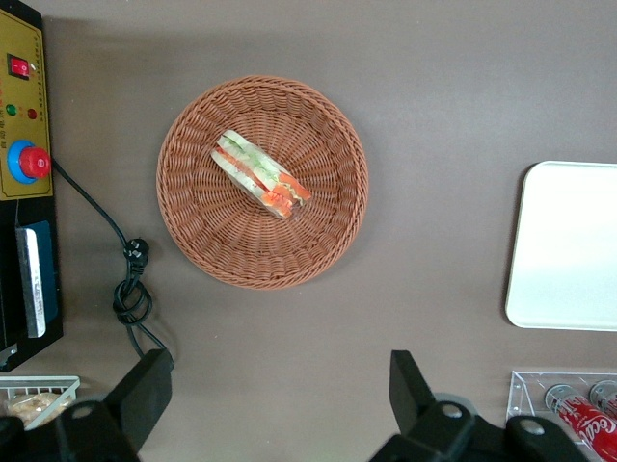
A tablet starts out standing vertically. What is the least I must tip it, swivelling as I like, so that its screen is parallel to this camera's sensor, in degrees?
80
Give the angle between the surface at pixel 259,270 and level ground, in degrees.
51
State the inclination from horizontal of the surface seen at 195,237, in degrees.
57
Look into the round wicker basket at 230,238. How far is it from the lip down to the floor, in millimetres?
44
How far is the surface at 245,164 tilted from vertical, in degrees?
42
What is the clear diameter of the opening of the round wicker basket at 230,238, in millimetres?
273
